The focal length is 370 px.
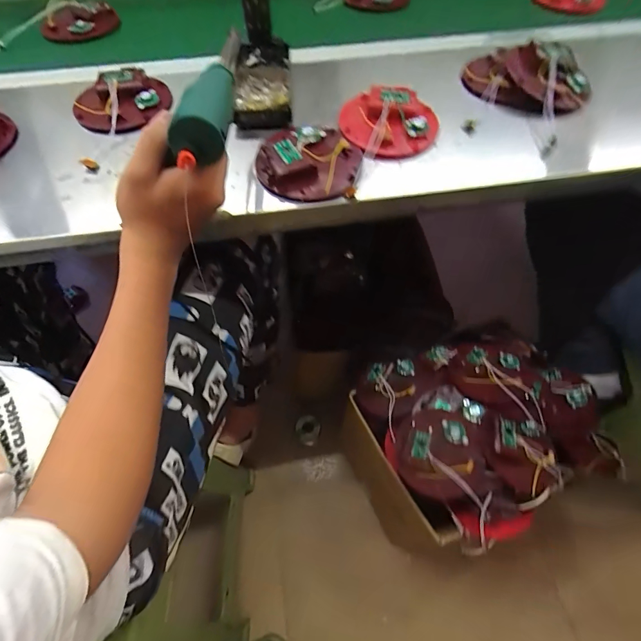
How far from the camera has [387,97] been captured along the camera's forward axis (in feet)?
1.486

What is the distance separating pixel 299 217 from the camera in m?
0.413

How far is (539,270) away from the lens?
760mm

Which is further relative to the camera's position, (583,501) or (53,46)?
(583,501)

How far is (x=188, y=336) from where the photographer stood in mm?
441

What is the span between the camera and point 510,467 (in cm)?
51.1

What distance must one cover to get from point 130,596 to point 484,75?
0.717 meters

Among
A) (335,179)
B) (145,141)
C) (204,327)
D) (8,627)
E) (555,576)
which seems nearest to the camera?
(8,627)

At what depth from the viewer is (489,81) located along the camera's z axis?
0.487m

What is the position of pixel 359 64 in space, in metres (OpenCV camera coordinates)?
(0.056, -0.369, 0.532)

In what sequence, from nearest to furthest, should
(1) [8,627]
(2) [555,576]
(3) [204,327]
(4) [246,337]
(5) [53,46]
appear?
(1) [8,627] → (3) [204,327] → (4) [246,337] → (5) [53,46] → (2) [555,576]

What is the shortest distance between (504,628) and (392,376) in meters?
0.796

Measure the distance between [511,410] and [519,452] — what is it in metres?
0.065

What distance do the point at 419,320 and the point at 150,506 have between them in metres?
0.613

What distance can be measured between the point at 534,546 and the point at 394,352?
643 mm

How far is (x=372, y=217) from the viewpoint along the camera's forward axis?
1.431 feet

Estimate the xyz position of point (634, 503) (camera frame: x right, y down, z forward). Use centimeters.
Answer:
(74.6, 43.5, 87.9)

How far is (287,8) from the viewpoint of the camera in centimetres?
68.6

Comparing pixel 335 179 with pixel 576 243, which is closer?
pixel 335 179

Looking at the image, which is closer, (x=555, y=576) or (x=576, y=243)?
(x=576, y=243)

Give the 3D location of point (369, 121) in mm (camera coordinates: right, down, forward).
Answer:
(60, -245, 456)

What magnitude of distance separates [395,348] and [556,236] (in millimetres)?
358

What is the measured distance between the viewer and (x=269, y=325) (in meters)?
0.638
